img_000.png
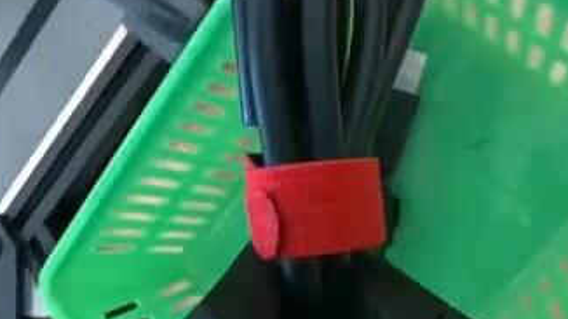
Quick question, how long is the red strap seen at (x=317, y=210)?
2.1 centimetres.
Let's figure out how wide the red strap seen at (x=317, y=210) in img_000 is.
1.4 centimetres.
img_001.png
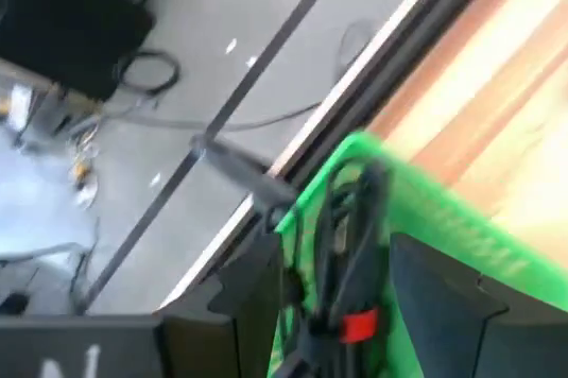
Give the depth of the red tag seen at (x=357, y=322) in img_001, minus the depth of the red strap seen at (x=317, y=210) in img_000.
6.9 centimetres.
